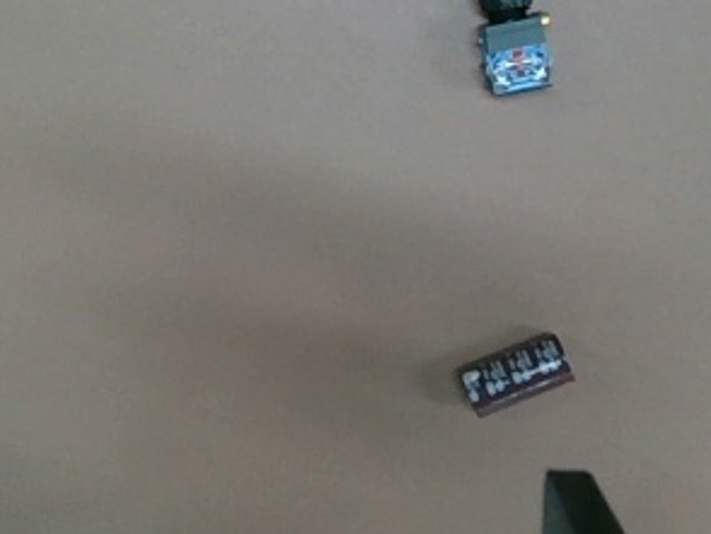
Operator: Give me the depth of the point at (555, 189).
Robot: I'd say 55.3 centimetres.
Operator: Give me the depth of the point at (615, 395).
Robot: I'd say 58.4 centimetres.
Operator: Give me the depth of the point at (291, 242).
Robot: I'd say 56.1 centimetres.
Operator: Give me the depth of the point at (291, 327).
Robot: I'd say 57.4 centimetres.
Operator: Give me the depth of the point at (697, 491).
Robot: I'd say 59.8 centimetres.
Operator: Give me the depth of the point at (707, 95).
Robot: I'd say 54.0 centimetres.
